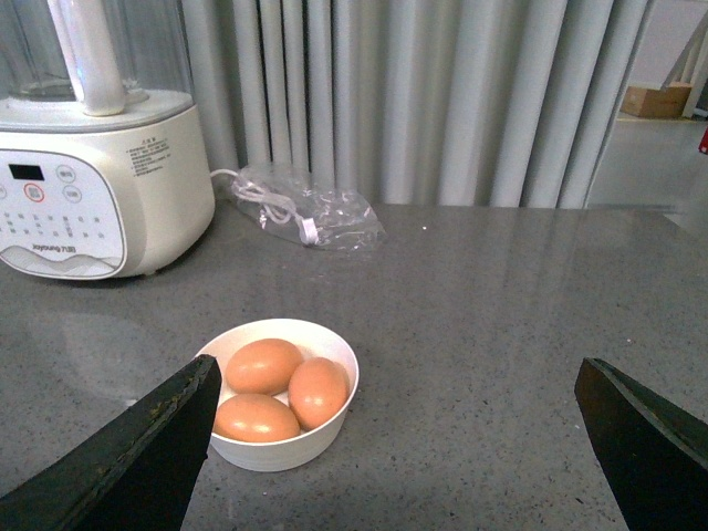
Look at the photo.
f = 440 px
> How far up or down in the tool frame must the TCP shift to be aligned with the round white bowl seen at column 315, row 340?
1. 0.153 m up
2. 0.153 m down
2
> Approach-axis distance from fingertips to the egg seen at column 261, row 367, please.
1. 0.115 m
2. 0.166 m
2
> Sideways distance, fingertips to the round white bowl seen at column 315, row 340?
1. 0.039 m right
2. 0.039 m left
2
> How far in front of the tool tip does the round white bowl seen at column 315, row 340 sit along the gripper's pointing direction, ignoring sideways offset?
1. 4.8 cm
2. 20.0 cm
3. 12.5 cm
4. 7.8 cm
2
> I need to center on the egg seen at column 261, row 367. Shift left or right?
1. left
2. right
1
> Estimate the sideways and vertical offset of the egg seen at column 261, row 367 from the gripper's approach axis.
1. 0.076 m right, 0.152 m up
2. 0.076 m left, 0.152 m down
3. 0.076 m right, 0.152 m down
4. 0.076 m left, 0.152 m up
2
